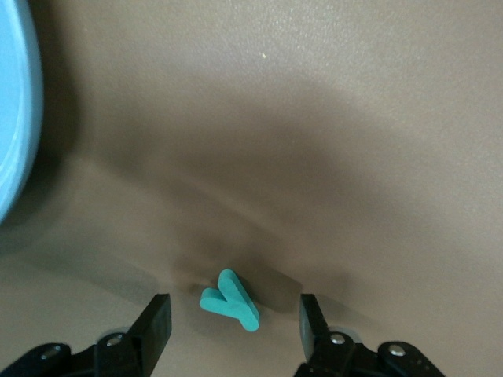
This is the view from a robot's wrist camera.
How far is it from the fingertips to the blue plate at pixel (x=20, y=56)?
~14.1 cm
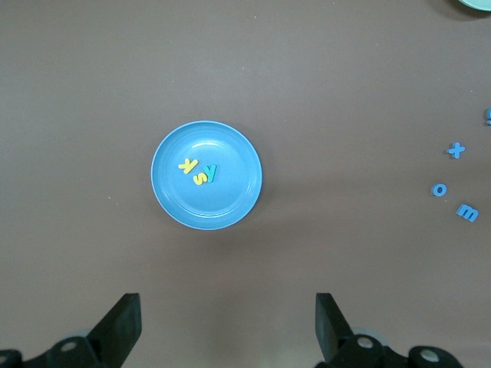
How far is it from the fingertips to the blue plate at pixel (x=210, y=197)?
~39.8 cm
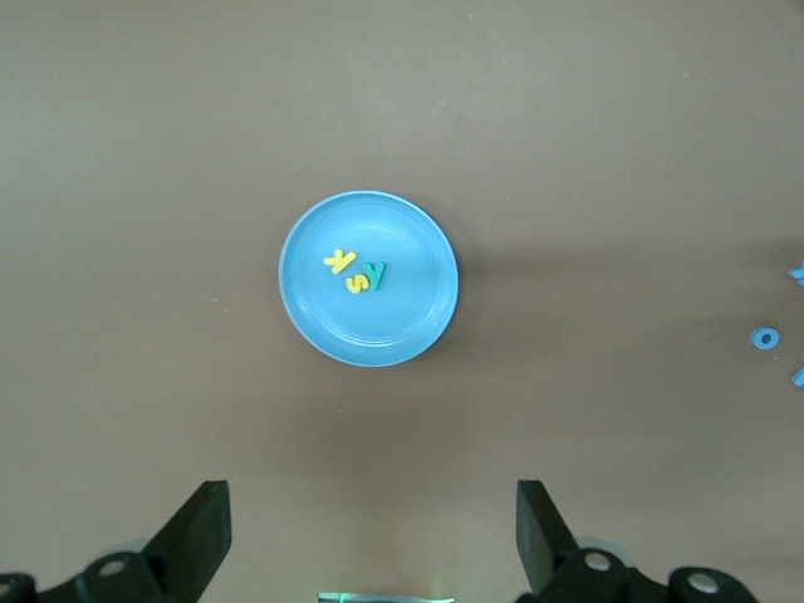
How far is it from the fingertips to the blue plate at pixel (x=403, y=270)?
~39.4 cm
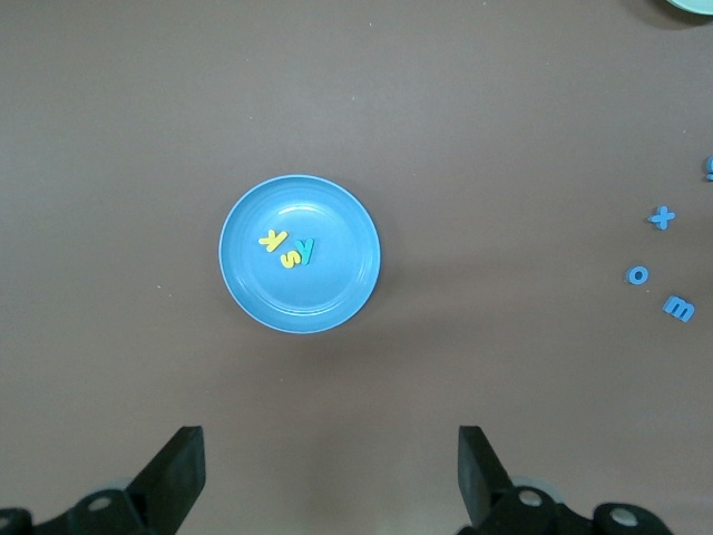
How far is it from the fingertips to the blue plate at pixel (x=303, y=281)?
~39.8 cm
